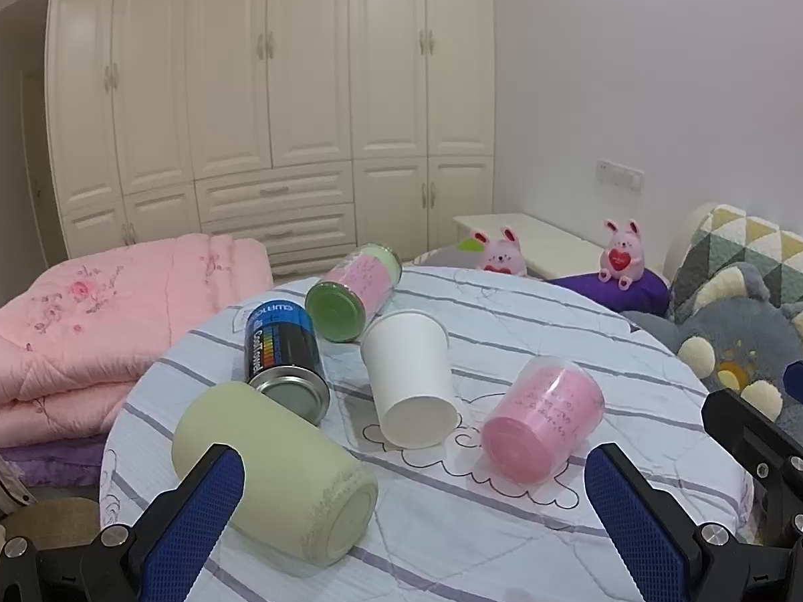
What would you say the width of the white paper cup at (404, 348) is in inches?
approx. 2.2 in
How far does the white paper cup at (404, 348) lie from the point of view of this shot in inches?
approx. 11.4 in
Work out which of the blue-capped black can at (285, 369) and the pink blanket at (61, 348) is closer to the camera.
the blue-capped black can
